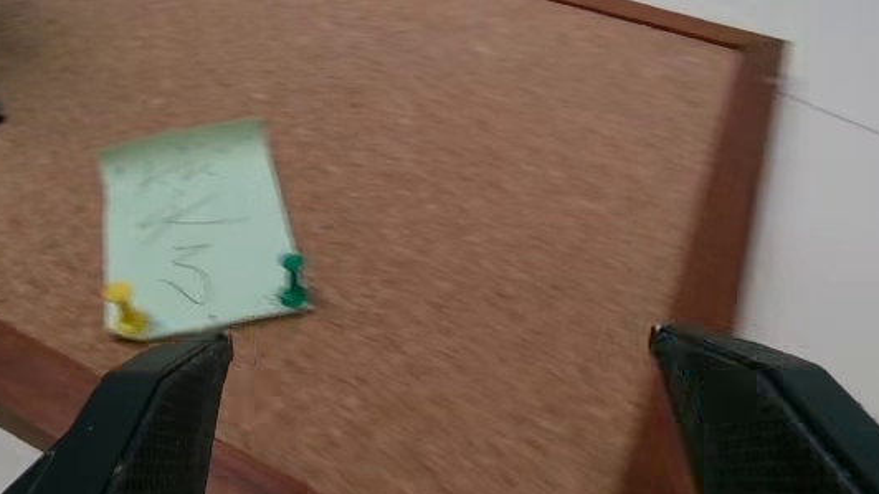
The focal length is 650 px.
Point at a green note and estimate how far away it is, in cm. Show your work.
Location: (197, 232)
Endpoints: (107, 246), (285, 212)
Span in pixels = √((285 - 107)² + (246 - 212)²) = 181 px
True span ≈ 5.1 cm
Depth = focal length · true span / span in pixels = 650 · 5.1 / 181 = 18.3 cm
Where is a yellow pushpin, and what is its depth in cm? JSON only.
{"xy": [131, 323], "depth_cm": 15.9}
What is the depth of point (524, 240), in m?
0.192
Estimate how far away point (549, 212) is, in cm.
20.1
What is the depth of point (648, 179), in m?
0.215
